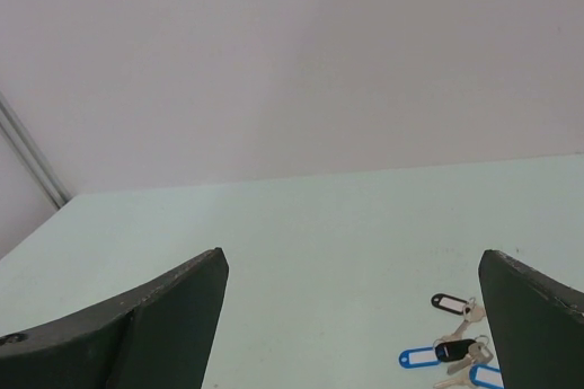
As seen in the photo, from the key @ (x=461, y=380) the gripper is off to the left.
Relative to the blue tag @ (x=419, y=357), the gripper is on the left.
